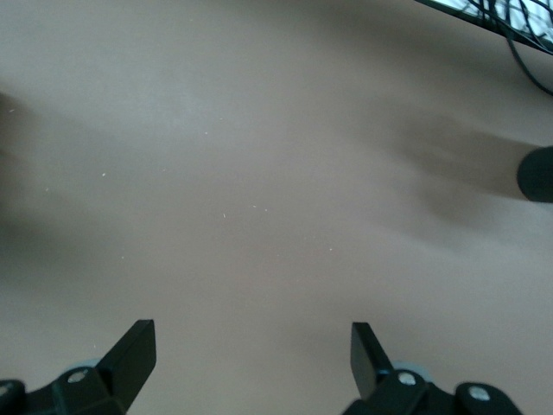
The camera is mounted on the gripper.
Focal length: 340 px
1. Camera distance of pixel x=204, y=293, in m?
0.582 metres, roughly.
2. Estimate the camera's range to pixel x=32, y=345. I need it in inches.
Somewhere near 23.2 inches.
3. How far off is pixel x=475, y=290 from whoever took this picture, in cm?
Around 57.8 centimetres.
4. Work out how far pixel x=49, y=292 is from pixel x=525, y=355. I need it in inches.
roughly 33.3 inches
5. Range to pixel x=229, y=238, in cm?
Approximately 57.6 centimetres.
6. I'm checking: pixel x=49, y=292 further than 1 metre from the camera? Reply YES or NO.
NO.
